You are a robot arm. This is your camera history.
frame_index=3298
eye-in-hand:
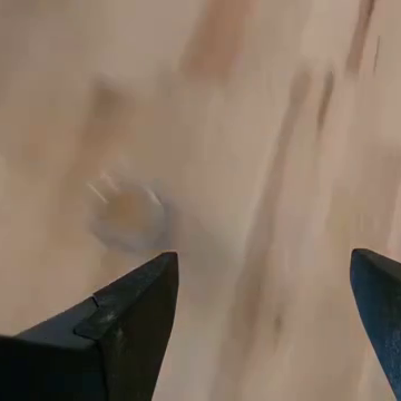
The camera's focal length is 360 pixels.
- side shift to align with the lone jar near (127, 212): Left by 8 cm
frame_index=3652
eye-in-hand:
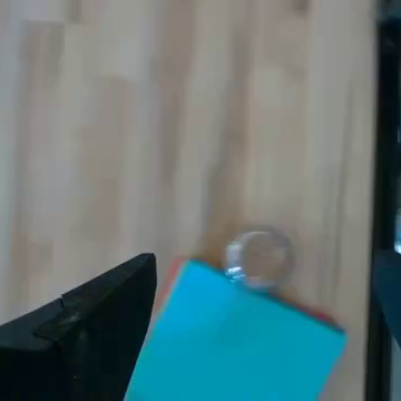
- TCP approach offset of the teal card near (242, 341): 11 cm
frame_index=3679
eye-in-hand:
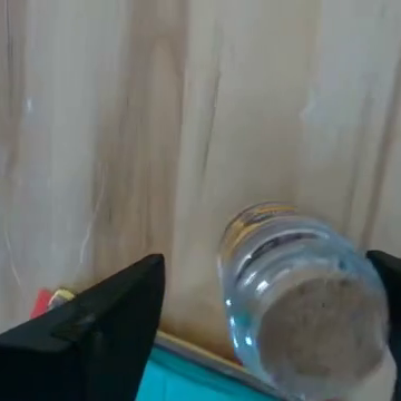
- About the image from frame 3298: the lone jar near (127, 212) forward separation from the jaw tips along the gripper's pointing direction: 12 cm
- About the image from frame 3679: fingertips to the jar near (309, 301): 3 cm
